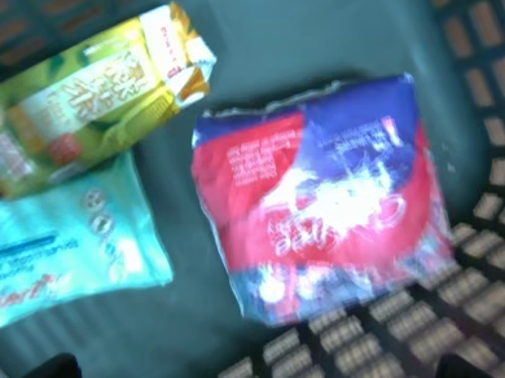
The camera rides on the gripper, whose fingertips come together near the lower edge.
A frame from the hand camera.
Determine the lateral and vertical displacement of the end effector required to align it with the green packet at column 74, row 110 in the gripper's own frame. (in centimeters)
left by 9.3 centimeters; up by 3.0 centimeters
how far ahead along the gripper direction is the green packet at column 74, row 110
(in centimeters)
15.7 centimeters
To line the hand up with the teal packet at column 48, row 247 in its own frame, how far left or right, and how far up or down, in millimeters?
left by 119 millimeters; down by 47 millimeters
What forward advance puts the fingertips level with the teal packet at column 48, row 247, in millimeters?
146 millimeters
